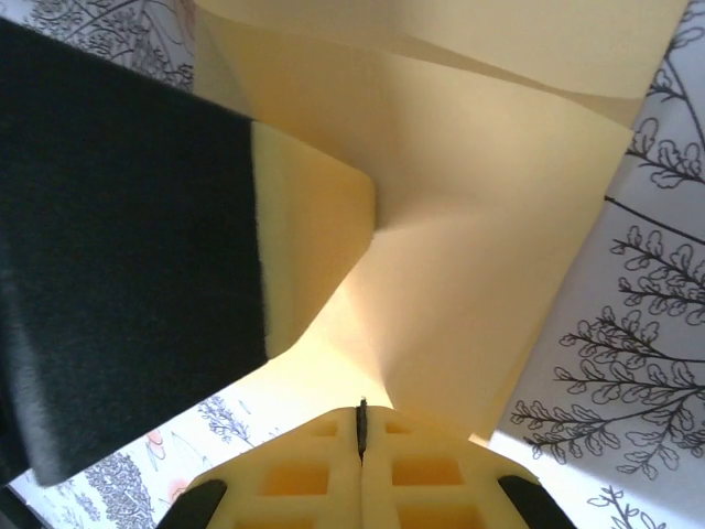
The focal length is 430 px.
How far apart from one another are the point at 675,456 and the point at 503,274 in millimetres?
46

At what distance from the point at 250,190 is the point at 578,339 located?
0.067m

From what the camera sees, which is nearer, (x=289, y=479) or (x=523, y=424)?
(x=289, y=479)

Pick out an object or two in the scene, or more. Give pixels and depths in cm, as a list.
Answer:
- blurred dark block (121,243): 5.3 cm

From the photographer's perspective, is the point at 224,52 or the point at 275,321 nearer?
the point at 275,321

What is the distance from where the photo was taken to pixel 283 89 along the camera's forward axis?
0.099m

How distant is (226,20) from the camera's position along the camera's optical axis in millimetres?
101

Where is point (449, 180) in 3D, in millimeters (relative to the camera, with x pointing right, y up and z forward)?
(19, 17, 86)

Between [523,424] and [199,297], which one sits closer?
[199,297]

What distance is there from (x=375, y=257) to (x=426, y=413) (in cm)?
4.0

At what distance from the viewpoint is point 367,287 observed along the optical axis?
10.3cm

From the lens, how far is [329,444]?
0.073 m

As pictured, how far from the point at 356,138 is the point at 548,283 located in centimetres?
4.9

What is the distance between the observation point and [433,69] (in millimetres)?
82

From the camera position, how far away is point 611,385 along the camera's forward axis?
8.1 centimetres

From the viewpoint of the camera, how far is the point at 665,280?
7.2cm

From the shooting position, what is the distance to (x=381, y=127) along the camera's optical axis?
9.0 centimetres

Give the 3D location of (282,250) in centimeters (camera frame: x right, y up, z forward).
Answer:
(-1.1, 0.2, 6.3)
